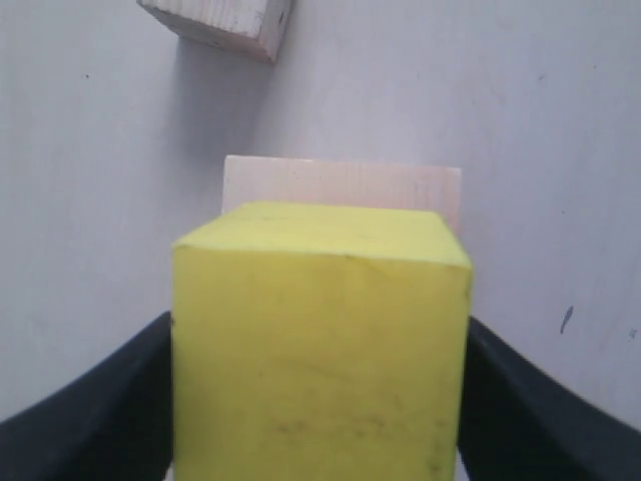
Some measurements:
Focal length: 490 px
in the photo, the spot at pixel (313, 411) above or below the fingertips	below
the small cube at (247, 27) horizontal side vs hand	left
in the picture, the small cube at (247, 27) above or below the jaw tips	above
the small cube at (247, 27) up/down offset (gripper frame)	up by 7.3 cm
